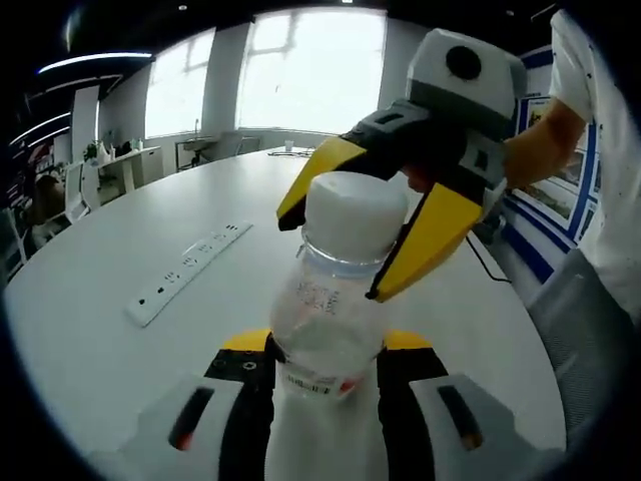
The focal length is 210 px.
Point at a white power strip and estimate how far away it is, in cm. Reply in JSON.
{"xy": [152, 293], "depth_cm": 20.3}
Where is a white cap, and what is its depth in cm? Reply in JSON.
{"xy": [355, 210], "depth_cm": 6.2}
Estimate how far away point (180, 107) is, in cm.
231.9
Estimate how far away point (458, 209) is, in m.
0.080
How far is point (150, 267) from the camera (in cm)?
24.3
